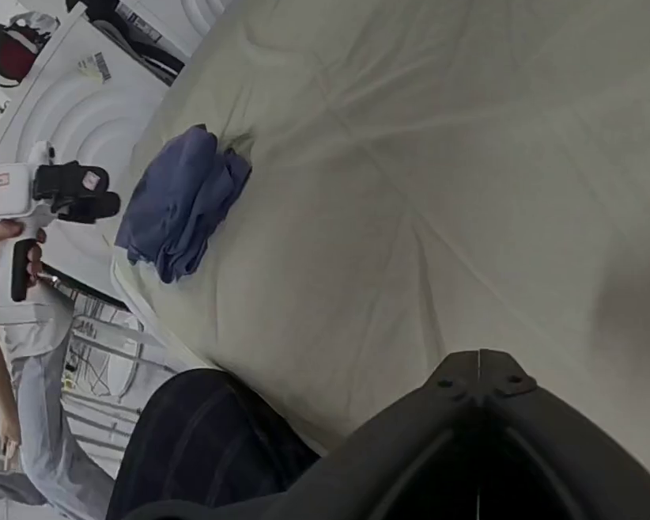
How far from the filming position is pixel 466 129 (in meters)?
0.261

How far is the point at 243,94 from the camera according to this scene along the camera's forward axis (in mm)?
599

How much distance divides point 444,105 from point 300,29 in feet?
1.170

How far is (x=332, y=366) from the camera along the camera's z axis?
0.274 meters

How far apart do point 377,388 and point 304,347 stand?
0.071 m

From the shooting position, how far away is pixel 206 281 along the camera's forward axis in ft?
1.492

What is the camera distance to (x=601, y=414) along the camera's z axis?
0.494ft

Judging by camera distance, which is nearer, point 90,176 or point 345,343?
point 345,343

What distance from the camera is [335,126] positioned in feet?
1.237

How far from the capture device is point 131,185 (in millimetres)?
874

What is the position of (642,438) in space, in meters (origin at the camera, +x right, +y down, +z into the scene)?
(0.112, 0.076, 0.135)

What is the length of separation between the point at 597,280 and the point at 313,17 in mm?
516

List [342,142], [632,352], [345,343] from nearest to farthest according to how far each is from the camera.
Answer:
[632,352] < [345,343] < [342,142]

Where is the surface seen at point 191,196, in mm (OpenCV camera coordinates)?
(-147, -62, 483)

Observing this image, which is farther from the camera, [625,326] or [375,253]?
[375,253]

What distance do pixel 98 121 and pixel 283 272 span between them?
38.02 inches

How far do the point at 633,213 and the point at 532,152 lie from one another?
0.071 metres

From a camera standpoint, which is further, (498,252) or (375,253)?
(375,253)

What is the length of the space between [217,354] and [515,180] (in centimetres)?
28.6

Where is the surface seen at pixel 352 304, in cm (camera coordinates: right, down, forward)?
(1.6, 2.7, 28.0)

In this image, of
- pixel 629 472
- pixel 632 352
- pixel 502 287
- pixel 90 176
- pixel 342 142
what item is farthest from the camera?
pixel 90 176

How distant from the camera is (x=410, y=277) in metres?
0.252

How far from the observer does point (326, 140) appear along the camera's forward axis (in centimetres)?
38.1
